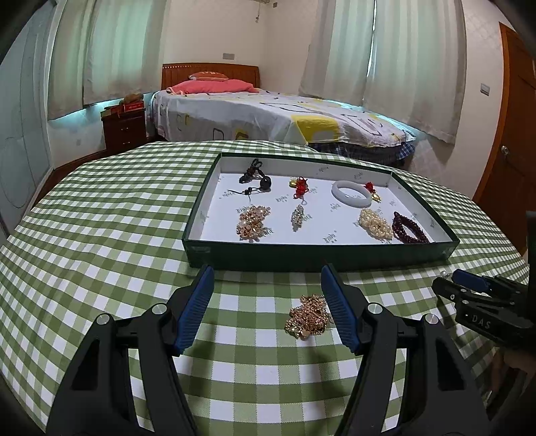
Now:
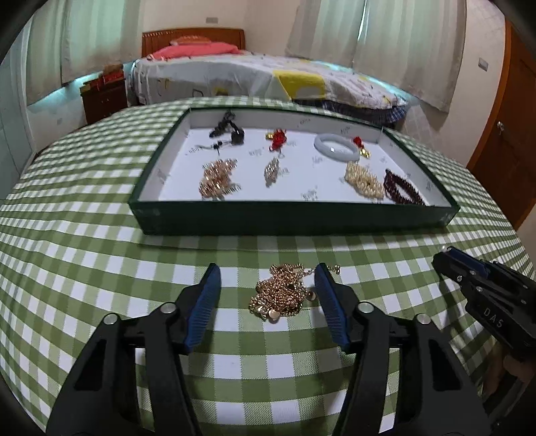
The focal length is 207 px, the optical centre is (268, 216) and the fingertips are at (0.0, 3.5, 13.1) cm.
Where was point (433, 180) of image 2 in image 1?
[436, 219]
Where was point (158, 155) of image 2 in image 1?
[200, 199]
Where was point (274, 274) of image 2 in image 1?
[304, 303]
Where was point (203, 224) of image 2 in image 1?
[246, 262]
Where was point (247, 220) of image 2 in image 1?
[282, 260]
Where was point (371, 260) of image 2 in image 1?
[381, 291]
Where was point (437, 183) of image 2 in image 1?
[440, 221]
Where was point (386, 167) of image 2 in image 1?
[395, 209]
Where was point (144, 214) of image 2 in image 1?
[197, 251]
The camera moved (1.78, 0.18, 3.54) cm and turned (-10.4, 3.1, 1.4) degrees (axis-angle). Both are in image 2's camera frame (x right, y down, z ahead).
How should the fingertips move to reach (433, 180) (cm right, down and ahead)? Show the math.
Same point in image 1: (436, 219)
Lens distortion: too large to triangulate
Depth by eye ~ 21.3 cm
Right of the camera ~ 22.5 cm
Down from the camera ~ -4.9 cm
Offset = (right, down, depth) - fingertips = (22.5, -4.9, 21.3) - (0.0, 3.5, 13.1) = (22.5, -8.4, 8.2) cm
Between the fingers? no
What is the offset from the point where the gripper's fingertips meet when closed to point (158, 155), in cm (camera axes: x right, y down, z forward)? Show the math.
Same point in image 1: (200, 199)
Lens distortion: too large to triangulate
Depth by eye ~ 16.8 cm
Right of the camera ~ -10.3 cm
Down from the camera ~ -5.7 cm
Offset = (right, down, depth) - fingertips = (-10.3, -5.7, 16.8) - (0.0, 3.5, 13.1) = (-10.3, -9.2, 3.7) cm
Between the fingers? no
